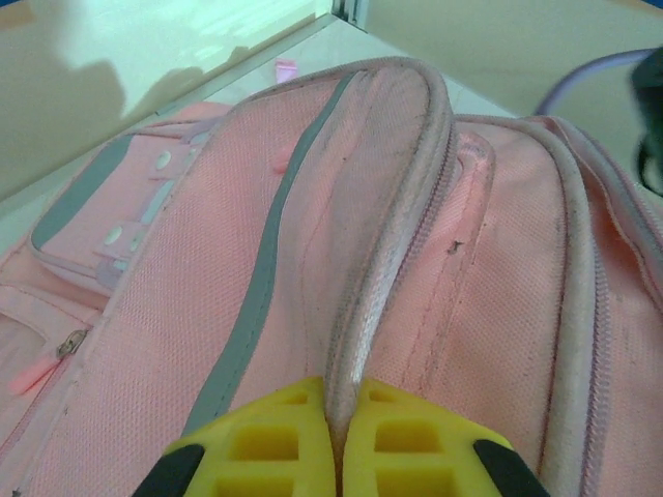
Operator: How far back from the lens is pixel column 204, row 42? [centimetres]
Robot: 46.9 centimetres
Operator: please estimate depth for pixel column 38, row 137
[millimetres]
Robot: 382 millimetres
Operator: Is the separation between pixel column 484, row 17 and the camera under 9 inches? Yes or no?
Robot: No
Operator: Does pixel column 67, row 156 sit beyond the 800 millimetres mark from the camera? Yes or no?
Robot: No
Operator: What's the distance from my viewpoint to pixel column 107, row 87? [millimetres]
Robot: 407 millimetres
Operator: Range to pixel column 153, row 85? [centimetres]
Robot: 44.7 centimetres
